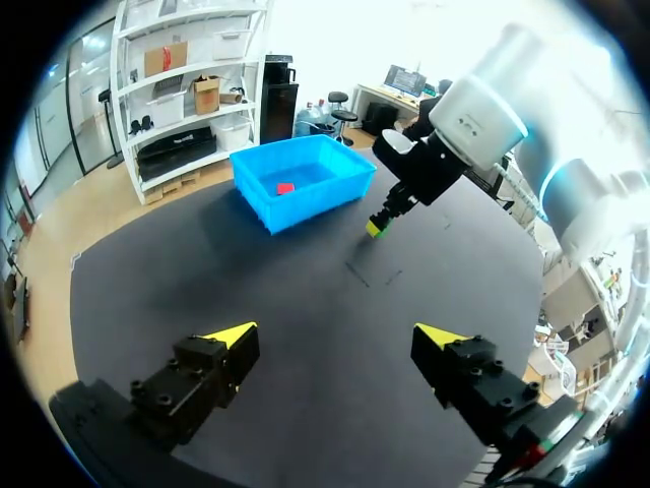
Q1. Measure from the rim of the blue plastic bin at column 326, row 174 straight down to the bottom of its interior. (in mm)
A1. 68

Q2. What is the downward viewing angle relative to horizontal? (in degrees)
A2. 49

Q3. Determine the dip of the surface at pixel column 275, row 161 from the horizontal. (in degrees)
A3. 85

